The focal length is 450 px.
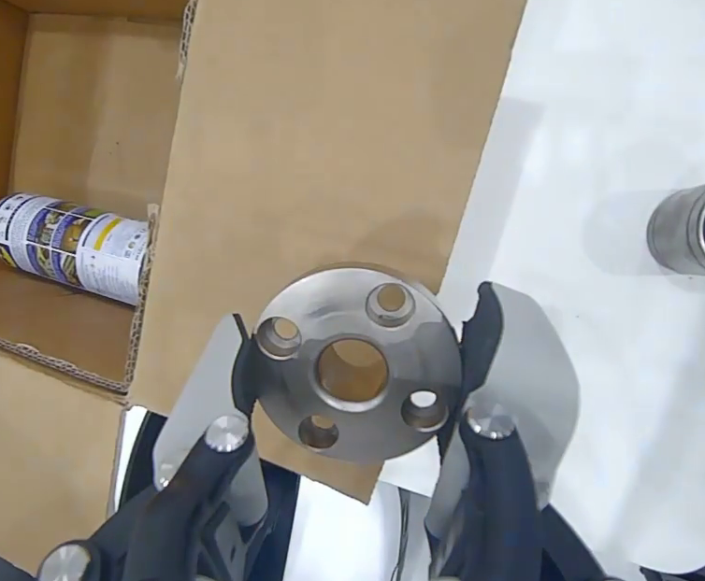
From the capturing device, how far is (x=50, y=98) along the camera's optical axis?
0.385 metres

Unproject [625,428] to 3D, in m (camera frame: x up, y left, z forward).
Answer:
(-0.093, -0.181, 0.292)

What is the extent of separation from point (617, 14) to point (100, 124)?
389mm

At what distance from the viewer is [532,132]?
29.5 centimetres

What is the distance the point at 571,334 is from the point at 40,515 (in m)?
0.333

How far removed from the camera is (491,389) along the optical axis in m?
0.080

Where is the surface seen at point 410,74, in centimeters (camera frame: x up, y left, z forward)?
(7.4, -1.9, 15.7)

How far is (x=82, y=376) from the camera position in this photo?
20.8 centimetres

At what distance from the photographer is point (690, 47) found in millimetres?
266

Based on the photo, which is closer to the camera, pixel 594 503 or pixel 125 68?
pixel 594 503

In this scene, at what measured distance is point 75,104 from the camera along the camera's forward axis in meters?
0.378

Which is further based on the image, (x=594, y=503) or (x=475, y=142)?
(x=594, y=503)

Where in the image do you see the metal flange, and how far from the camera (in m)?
(392, 359), 0.110 m

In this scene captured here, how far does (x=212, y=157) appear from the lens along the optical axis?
180 millimetres

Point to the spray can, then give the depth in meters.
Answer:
[69,246], 0.310 meters

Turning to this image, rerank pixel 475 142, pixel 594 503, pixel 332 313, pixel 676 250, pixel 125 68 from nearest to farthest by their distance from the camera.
1. pixel 332 313
2. pixel 475 142
3. pixel 676 250
4. pixel 594 503
5. pixel 125 68

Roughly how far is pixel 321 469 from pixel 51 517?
15.8 cm

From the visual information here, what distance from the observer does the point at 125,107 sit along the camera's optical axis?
36.5cm

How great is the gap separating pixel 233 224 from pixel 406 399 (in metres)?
0.105
